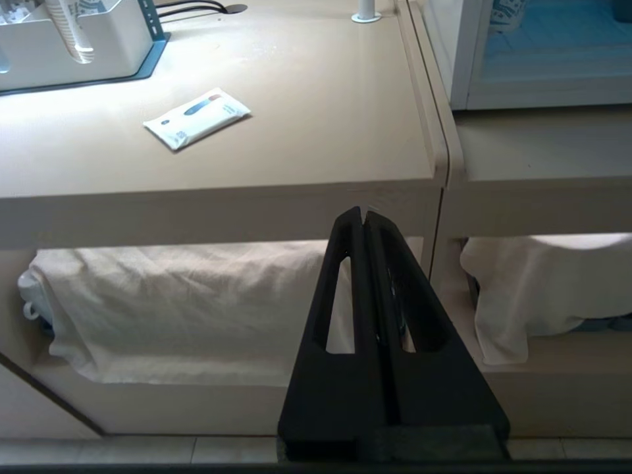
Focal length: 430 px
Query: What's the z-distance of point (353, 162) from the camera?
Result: 511 millimeters.
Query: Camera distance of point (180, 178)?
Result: 523 millimeters.
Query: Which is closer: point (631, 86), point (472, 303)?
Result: Point (631, 86).
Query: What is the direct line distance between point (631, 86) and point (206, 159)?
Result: 521 millimeters.
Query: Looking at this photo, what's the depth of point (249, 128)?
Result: 585 millimeters.
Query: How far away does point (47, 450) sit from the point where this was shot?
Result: 1213 millimeters.
